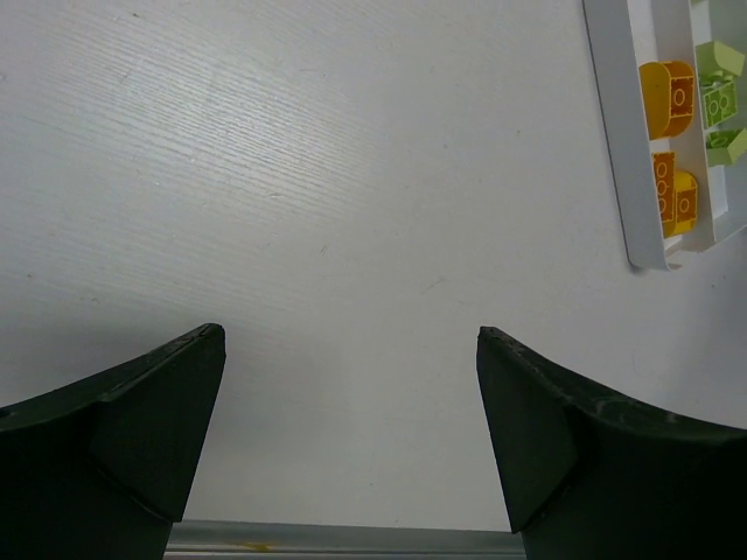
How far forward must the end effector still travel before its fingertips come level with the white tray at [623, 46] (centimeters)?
29.6

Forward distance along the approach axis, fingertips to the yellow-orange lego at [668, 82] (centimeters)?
28.1

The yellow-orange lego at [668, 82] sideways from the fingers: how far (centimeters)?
25.0 right

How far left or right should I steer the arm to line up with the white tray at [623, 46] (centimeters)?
21.0 right

